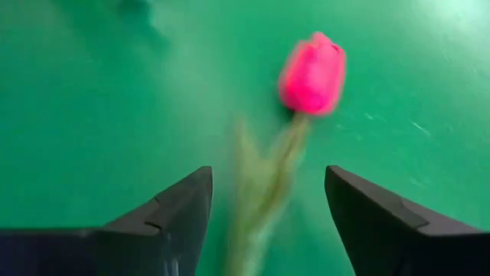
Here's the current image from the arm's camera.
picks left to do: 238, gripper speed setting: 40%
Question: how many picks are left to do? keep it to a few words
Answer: 238 picks

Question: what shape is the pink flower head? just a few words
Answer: a rounded oval

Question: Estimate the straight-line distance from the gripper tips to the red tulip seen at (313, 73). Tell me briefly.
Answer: 66 mm in a straight line.

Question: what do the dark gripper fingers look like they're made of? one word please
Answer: plastic

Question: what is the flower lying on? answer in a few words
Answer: a flat green surface

